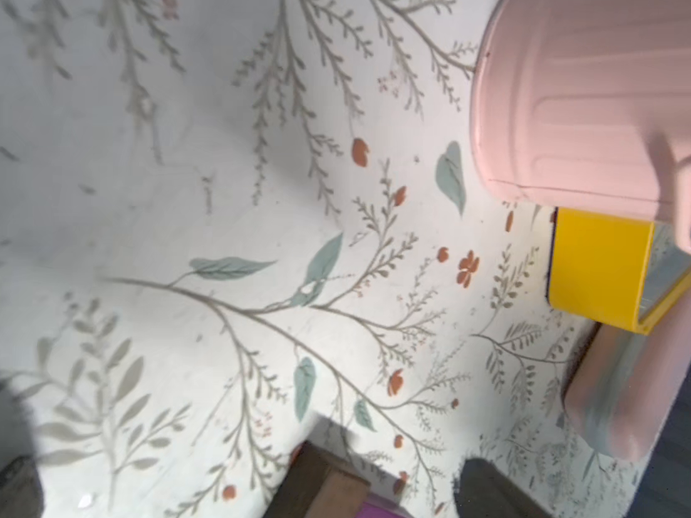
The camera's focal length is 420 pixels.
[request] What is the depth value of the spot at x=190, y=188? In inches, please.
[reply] Approximately 4.0 in.
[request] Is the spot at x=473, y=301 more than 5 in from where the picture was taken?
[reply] Yes.
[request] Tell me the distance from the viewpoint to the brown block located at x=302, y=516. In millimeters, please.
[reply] Somewhere near 147 mm.
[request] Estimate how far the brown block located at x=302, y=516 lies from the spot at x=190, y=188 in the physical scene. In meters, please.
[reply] Looks like 0.111 m.
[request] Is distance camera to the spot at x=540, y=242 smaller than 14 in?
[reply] Yes.
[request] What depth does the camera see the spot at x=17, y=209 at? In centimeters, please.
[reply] Roughly 7.5 cm from the viewpoint.
